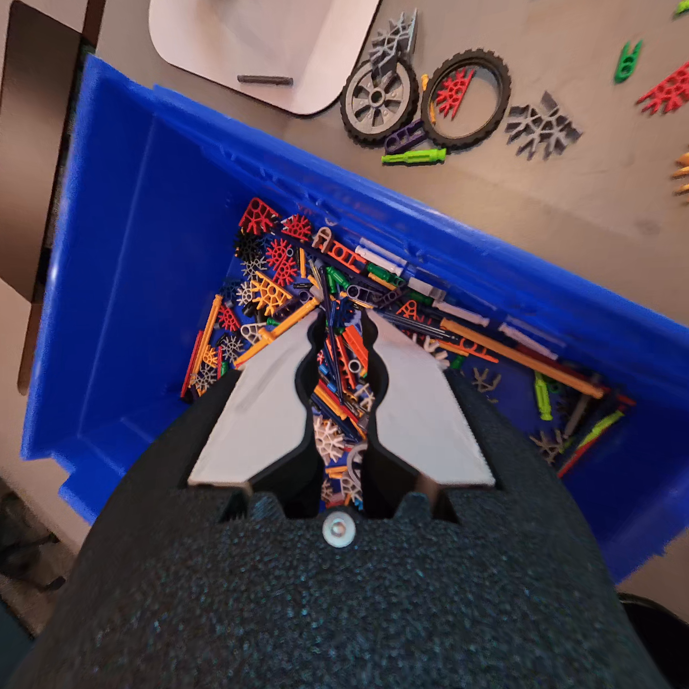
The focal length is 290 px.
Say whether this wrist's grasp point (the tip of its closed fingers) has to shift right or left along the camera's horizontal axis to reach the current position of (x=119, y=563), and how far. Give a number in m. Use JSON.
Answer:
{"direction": "left", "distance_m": 0.039}

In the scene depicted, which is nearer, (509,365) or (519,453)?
(519,453)

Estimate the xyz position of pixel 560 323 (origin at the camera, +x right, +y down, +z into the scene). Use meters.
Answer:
(0.082, -0.008, 0.110)

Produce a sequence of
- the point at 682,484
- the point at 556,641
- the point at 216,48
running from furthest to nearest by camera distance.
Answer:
1. the point at 216,48
2. the point at 682,484
3. the point at 556,641

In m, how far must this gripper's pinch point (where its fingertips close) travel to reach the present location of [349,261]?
0.057

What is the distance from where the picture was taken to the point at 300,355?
0.101 metres

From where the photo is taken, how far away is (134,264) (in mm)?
164

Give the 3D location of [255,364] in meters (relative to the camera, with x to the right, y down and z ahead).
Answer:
(-0.030, 0.007, 0.097)

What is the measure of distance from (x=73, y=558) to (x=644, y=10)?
2.798 m

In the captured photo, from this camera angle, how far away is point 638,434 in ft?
0.465

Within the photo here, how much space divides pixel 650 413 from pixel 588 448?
0.117ft

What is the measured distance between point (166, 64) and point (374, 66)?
0.167 metres

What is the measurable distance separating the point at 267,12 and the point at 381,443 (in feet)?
0.878

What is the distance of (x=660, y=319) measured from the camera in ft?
0.229

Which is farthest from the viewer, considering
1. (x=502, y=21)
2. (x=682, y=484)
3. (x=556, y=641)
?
(x=502, y=21)

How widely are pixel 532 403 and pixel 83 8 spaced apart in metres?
0.445

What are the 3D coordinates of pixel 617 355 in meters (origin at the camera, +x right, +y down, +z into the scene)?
(0.102, 0.004, 0.108)

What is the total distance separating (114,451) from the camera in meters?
0.194

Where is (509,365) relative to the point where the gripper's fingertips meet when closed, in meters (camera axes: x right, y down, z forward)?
(0.098, 0.028, 0.020)

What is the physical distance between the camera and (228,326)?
22.9 cm

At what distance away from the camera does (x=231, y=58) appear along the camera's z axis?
0.196 metres

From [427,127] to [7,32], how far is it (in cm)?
39.9

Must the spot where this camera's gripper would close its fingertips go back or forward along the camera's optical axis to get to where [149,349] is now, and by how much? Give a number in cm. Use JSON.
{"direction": "forward", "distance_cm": 5.0}

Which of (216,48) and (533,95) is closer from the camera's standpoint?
(533,95)

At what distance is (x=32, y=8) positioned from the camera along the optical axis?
248 millimetres

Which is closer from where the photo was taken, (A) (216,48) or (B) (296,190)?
(B) (296,190)

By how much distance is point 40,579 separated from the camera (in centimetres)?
183.1
